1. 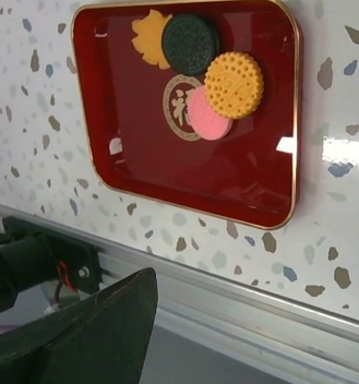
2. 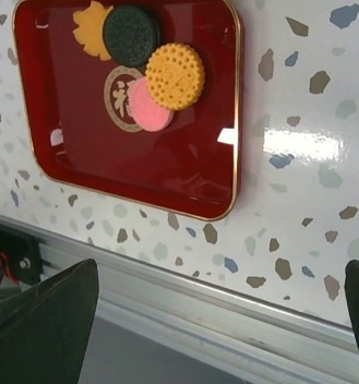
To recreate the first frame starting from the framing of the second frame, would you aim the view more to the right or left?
left
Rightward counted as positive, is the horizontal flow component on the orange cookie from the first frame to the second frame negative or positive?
negative
